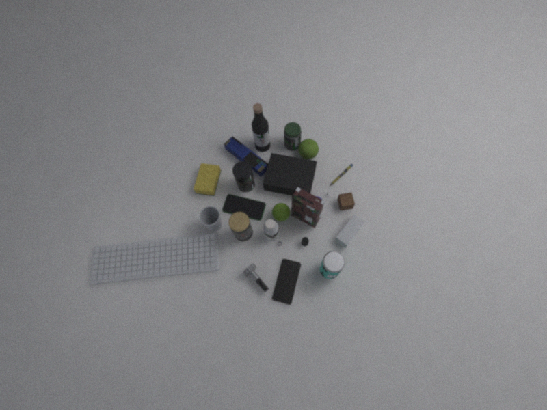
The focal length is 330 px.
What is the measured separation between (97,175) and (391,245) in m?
1.116

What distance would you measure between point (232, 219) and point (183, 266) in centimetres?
24.1

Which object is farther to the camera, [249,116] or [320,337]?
[249,116]

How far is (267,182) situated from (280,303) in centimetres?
40.8

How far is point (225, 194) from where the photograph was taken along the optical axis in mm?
1201

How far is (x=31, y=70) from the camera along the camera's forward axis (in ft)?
4.849

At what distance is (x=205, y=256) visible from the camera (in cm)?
109.8

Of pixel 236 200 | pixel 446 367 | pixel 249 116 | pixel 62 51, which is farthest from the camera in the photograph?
pixel 62 51

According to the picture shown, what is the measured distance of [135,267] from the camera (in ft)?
3.593

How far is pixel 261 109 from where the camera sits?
1061 millimetres

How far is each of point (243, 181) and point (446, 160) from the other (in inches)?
29.80

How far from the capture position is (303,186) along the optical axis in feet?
3.728

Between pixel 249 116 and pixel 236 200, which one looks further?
pixel 249 116

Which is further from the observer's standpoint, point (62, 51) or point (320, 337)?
point (62, 51)

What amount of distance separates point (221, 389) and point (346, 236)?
60.2 cm

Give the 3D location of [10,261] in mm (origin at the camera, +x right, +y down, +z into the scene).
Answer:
(-919, 197, 1141)

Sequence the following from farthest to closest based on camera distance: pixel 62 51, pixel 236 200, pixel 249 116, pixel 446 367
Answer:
pixel 62 51 > pixel 249 116 > pixel 236 200 > pixel 446 367

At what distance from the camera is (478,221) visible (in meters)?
1.118

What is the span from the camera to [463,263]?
42.04 inches

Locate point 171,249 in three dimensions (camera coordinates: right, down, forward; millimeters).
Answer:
(-346, 153, 1113)

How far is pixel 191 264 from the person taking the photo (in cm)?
109.3

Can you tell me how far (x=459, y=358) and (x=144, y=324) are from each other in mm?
965

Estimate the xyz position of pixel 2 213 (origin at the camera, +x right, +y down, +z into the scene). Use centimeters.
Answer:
(-100.8, 3.2, 121.3)
